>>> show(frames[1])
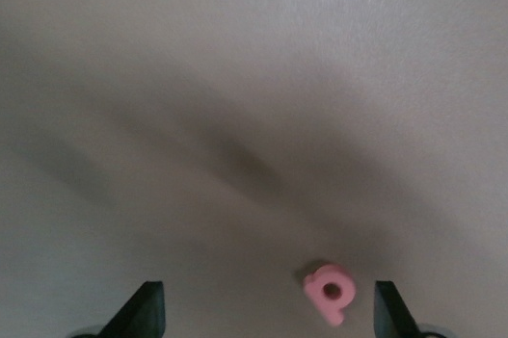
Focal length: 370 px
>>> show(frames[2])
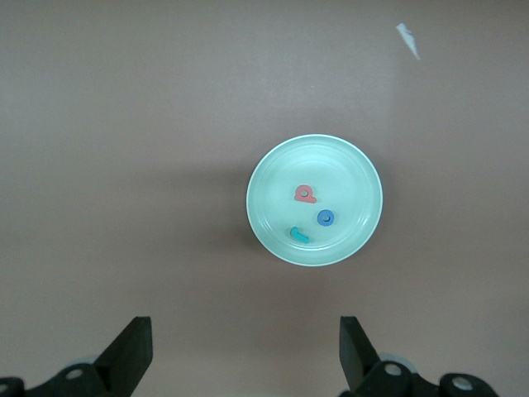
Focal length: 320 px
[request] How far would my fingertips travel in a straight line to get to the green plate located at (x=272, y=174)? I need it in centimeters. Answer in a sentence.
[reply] That's about 32.8 cm.
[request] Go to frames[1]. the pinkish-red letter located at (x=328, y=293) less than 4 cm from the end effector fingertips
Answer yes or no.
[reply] no
